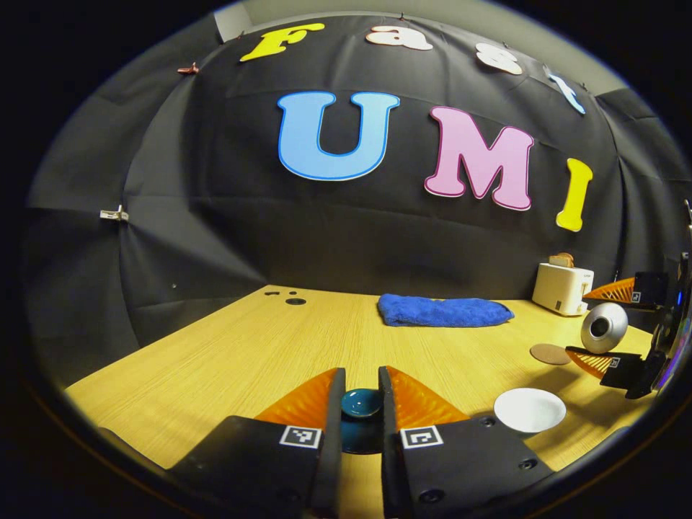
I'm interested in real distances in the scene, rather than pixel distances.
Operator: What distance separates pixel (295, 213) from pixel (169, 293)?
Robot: approx. 495 mm
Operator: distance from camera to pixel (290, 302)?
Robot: approx. 588 mm
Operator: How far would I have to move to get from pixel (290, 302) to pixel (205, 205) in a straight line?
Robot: approx. 435 mm
